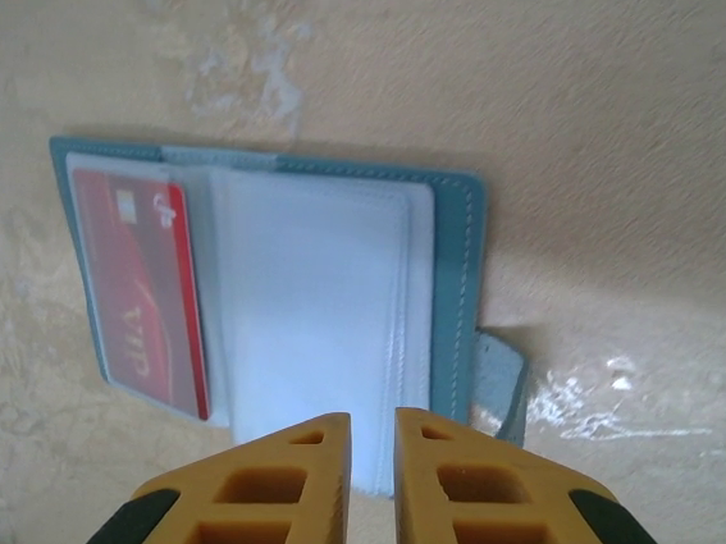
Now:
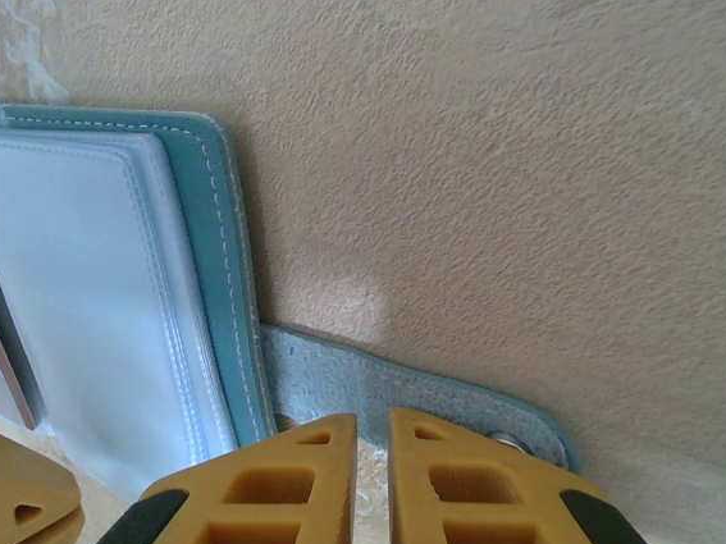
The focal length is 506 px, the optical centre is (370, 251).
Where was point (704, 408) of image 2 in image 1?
out of view
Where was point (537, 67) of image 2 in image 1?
[698, 93]
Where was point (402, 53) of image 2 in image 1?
[599, 79]
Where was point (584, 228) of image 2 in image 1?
[719, 201]
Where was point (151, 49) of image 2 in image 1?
[390, 66]
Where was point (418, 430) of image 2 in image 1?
on the gripper
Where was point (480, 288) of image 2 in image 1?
[633, 245]
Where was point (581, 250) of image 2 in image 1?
[715, 216]
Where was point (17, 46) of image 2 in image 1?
[263, 59]
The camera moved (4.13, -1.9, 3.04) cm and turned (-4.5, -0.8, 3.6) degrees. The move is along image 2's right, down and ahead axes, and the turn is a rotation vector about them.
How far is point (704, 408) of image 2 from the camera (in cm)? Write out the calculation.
Match in image 1: out of view, so can't triangulate
Depth ≈ 6.9 cm
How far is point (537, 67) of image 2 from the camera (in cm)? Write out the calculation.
Match in image 1: (698, 93)
Lens distortion: small
Corrected for the turn = (698, 93) rotated by (4.5, 0.8, -3.6) degrees = (706, 25)
Parallax in x = 706 - 537 = 169 px
Pixels from centre = 706 - 370 = 336 px
Depth = (focal length * move right - pixels from centre * move ahead) / parallax = (506 * 4.13 - 336 * 3.04) / 169 = (2089.78 - 1021.44) / 169 = 1068.34 / 169 = 6.3 cm
